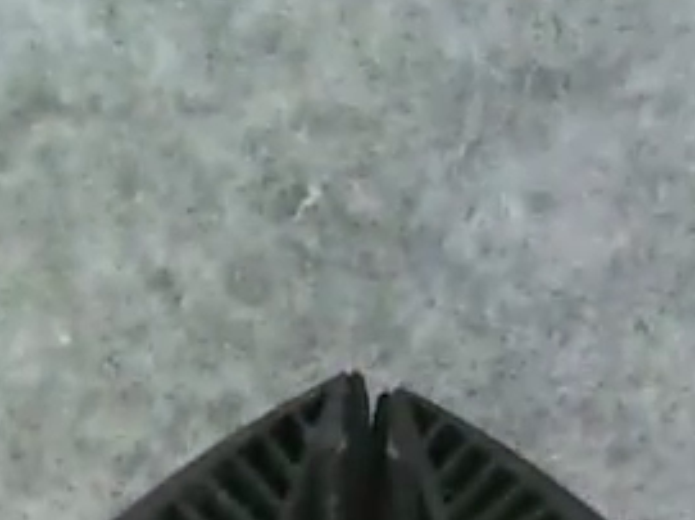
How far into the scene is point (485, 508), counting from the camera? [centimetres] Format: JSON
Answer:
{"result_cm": 11.0}
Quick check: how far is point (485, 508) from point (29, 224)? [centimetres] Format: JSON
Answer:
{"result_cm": 6.8}
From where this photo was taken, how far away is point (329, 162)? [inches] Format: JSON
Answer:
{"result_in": 5.7}
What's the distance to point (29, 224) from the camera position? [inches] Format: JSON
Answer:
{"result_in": 5.7}
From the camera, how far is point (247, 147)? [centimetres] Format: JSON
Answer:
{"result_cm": 14.6}
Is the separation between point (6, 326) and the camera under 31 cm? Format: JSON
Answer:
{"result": true}
